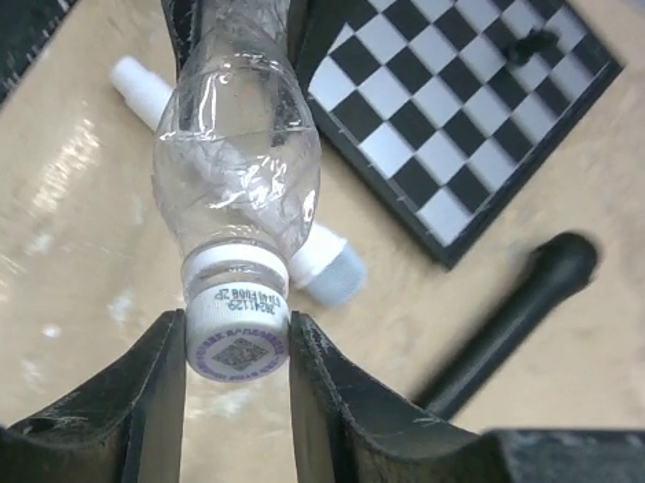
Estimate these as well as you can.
relative to the round white cap at x=237, y=319, is the bottle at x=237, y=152 down or up in the photo up
When the round white cap at x=237, y=319 is the comparison point, does the white microphone sit farther from the camera or closer to it? farther
which way should the gripper go, right or left, to give the white microphone more room? left
To put the bottle at the white microphone, which way in the frame must it move? Answer with up or down. down
